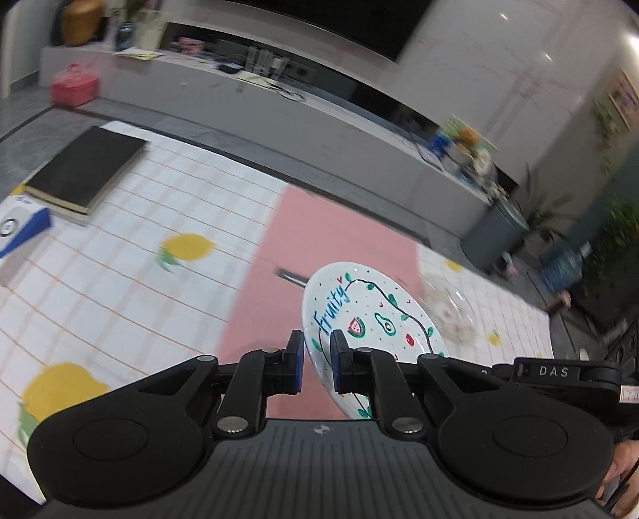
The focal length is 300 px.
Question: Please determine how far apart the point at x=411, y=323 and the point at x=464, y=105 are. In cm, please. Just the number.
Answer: 170.9

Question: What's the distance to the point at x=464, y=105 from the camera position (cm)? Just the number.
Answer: 139.0

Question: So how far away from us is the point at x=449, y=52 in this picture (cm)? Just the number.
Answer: 118.6

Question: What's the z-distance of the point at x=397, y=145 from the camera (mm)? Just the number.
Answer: 1421

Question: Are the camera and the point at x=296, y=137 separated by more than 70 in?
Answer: No.

